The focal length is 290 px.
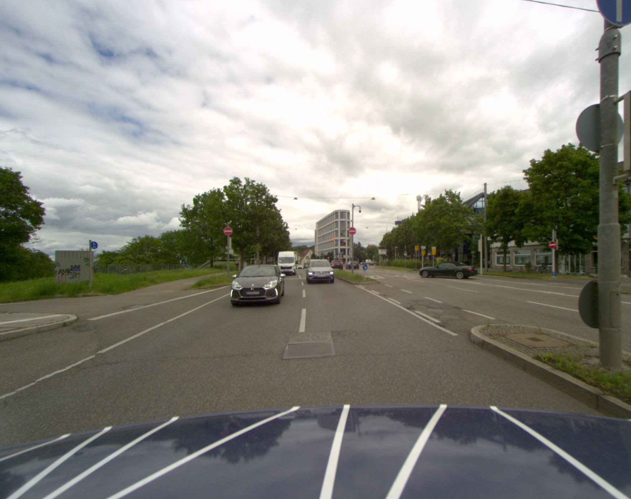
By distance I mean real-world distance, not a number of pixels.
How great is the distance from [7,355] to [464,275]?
75.6ft

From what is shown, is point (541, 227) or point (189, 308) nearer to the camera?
point (189, 308)

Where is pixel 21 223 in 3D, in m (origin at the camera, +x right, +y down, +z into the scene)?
(-29.22, -2.53, 32.69)

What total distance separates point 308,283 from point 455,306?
36.8 ft

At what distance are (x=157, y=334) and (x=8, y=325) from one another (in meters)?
4.34

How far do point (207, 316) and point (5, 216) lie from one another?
38.9 metres

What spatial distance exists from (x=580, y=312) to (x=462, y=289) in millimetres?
14431

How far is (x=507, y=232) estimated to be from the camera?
32083 millimetres

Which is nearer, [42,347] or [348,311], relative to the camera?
[42,347]

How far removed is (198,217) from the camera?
44988mm

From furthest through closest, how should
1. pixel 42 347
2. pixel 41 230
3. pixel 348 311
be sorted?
pixel 41 230, pixel 348 311, pixel 42 347

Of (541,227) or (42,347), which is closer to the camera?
(42,347)

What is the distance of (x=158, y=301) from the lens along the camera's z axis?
1323 centimetres

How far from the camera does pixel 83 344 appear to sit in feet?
21.7

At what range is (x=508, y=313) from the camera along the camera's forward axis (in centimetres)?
837

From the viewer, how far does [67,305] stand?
1276cm

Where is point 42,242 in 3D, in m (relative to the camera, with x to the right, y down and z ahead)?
(-29.91, -0.67, 35.68)

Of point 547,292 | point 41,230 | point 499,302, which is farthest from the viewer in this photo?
point 41,230

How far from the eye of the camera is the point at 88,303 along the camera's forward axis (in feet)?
44.9

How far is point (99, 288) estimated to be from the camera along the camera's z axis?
17.0 m

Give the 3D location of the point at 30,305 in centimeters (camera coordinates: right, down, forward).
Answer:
(-1208, 244, 1375)

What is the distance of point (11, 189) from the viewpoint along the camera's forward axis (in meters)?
33.1

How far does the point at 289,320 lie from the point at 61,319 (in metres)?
6.86
